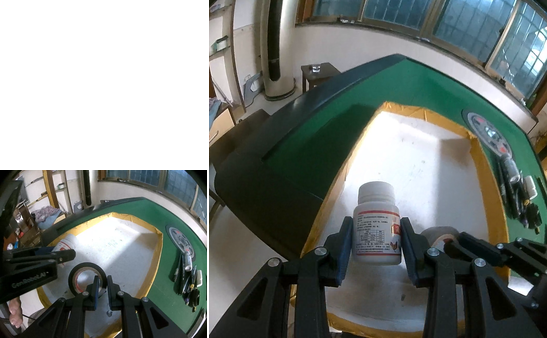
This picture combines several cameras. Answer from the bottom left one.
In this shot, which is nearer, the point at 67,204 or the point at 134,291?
the point at 134,291

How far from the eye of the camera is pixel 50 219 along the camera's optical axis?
1.035 m

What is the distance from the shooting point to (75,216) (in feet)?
0.951

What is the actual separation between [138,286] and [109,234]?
0.155 m

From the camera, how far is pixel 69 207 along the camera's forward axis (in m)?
1.505

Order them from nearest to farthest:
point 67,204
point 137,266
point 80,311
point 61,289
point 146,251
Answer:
point 80,311
point 61,289
point 137,266
point 146,251
point 67,204

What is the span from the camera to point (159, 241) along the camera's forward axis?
0.589ft

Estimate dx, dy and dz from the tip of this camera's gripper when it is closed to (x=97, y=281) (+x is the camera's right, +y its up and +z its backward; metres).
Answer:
(-0.009, 0.004, 0.029)

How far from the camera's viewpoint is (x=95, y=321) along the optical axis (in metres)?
0.102

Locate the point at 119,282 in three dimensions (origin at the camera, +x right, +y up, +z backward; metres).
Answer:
(0.032, -0.050, -0.144)

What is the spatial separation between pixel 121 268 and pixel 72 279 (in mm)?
99

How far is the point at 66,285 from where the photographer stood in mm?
135

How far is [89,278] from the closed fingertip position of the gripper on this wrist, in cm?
3.2

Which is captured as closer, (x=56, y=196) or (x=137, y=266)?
(x=137, y=266)

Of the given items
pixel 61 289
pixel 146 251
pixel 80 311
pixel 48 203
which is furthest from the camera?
pixel 48 203

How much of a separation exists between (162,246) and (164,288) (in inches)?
5.50

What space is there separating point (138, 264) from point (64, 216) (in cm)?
151.0

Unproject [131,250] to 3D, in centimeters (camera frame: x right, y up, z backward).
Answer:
(7.0, 1.5, -18.8)

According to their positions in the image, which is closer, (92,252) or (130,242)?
(92,252)

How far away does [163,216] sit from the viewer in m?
0.342

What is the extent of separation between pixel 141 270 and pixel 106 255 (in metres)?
0.085

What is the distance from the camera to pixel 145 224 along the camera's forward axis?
0.632ft

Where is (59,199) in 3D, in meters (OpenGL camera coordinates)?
(-0.948, 1.258, -1.216)

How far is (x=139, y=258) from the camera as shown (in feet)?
0.574

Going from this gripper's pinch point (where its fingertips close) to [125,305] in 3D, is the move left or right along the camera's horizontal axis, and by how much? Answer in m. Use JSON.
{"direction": "right", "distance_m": 0.018}

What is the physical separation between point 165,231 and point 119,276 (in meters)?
0.302

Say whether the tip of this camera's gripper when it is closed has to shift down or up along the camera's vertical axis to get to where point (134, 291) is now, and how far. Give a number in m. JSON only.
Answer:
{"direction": "down", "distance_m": 0.030}
